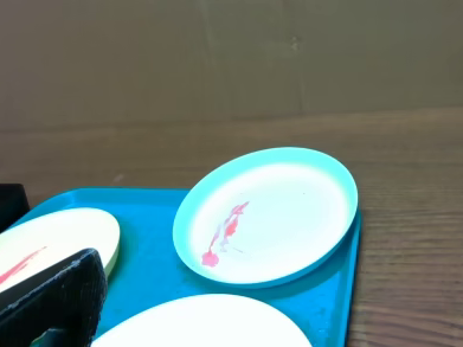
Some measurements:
1. lateral delta fingertips to the light blue plate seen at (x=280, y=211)
left 9 mm
2. How far off is the light blue plate from whoever took this picture?
(A) 401 mm
(B) 672 mm
A
